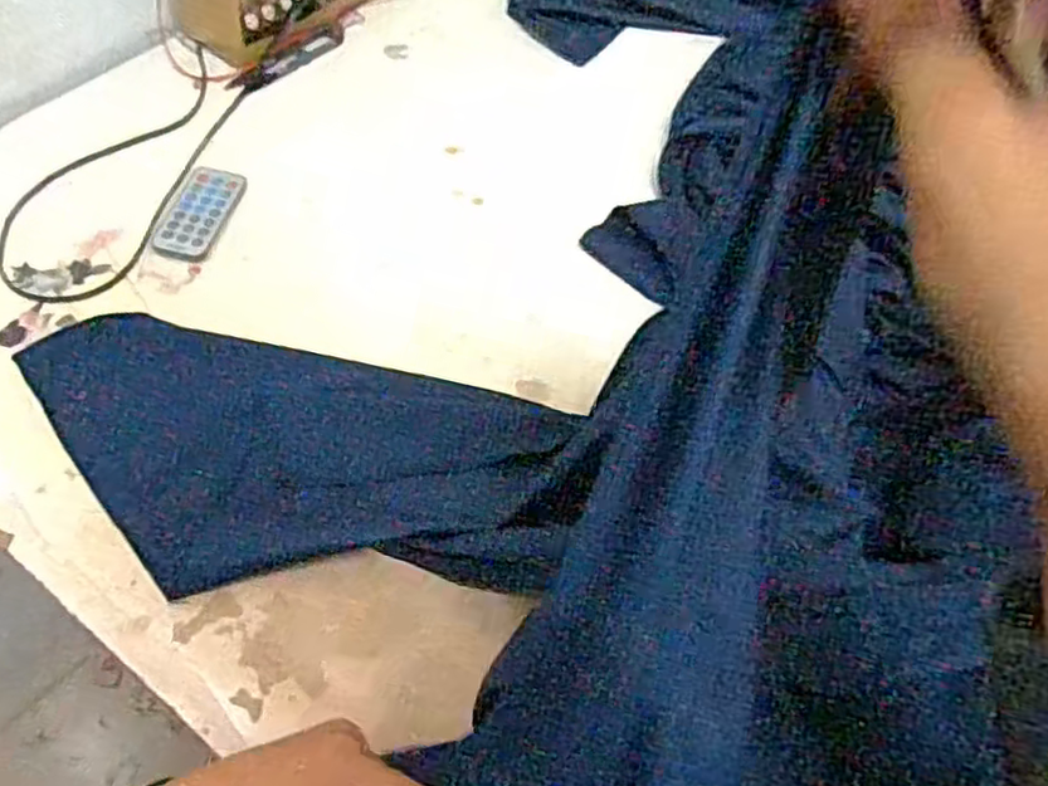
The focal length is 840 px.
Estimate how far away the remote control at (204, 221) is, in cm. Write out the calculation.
Edge pixels: (223, 170), (171, 261)
Physical size across the line of sight ≈ 7.3 cm
Size in pixels = √((223 − 171)² + (261 − 170)²) = 105 px
Distance from the camera = focal length × physical size ÷ size in pixels = 840 × 7.3 ÷ 105 = 58.4 cm
